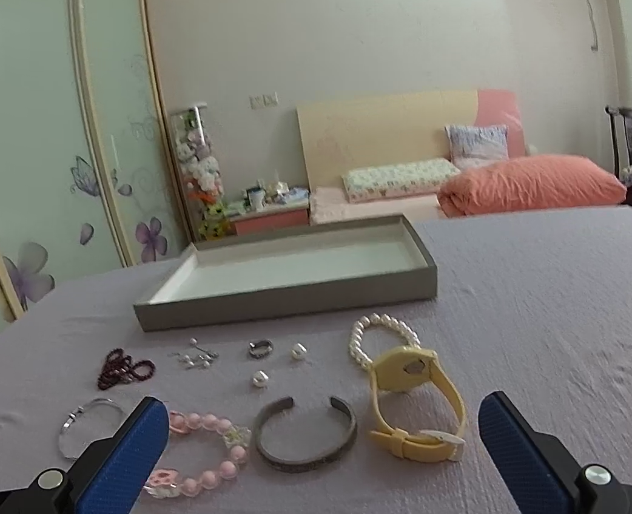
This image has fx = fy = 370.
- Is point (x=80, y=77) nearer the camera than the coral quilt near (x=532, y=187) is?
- nope
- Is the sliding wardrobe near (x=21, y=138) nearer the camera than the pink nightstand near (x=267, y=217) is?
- yep
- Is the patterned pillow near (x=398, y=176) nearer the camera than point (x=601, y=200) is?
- nope
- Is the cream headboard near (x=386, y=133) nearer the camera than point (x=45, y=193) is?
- nope
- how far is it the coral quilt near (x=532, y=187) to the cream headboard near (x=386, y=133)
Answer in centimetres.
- 125.5cm
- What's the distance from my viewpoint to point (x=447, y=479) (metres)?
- 0.168m
